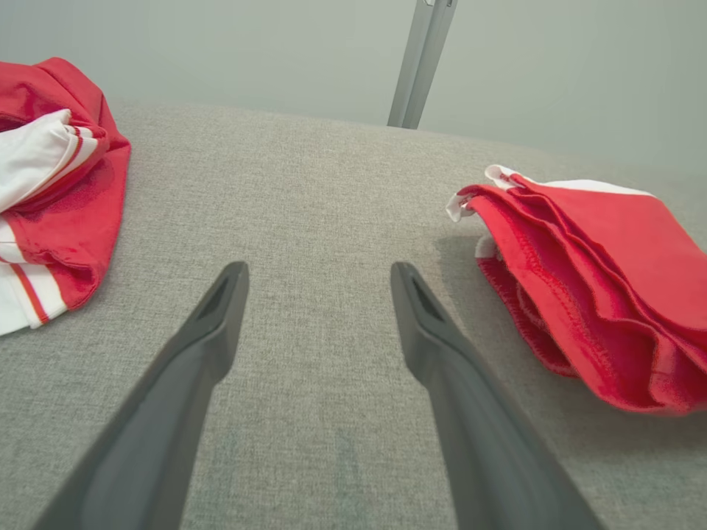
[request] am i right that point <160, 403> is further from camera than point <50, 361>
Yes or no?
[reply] no
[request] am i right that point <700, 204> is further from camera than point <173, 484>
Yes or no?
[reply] yes
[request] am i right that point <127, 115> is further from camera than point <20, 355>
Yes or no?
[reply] yes
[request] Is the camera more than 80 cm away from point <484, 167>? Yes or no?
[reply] no
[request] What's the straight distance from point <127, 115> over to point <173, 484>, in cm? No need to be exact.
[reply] 38 cm
